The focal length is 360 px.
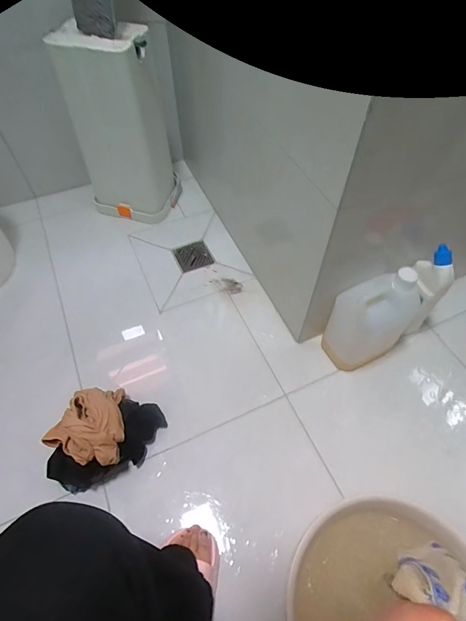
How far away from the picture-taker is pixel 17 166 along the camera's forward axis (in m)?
1.070

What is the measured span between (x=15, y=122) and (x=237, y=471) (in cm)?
111.8

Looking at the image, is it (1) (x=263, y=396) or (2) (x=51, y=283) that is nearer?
(1) (x=263, y=396)

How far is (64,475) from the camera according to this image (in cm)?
62.4

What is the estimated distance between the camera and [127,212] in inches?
42.53

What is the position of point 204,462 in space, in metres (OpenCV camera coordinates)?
(-0.056, 0.299, 0.714)

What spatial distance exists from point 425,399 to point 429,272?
0.271m

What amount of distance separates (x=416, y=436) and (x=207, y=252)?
2.232 ft

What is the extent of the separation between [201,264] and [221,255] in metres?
0.063

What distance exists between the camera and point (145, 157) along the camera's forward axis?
38.49 inches

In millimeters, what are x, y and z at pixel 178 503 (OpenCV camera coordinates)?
(-102, 359, 672)

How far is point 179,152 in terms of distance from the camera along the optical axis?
1.181 meters

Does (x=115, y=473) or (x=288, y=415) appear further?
(x=288, y=415)

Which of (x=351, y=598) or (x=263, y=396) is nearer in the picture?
(x=351, y=598)

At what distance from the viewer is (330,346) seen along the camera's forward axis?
2.640 feet

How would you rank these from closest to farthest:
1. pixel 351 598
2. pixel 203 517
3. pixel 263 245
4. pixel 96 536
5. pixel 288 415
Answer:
1. pixel 96 536
2. pixel 351 598
3. pixel 203 517
4. pixel 288 415
5. pixel 263 245

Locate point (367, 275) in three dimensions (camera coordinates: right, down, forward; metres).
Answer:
(0.287, -0.074, 0.772)

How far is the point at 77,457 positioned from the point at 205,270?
558 millimetres

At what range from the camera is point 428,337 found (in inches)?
33.47

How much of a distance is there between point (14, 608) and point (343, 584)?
18.82 inches

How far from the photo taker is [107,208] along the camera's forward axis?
109.0 centimetres

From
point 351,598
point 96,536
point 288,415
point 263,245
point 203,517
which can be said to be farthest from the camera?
point 263,245

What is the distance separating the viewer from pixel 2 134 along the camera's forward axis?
1000mm
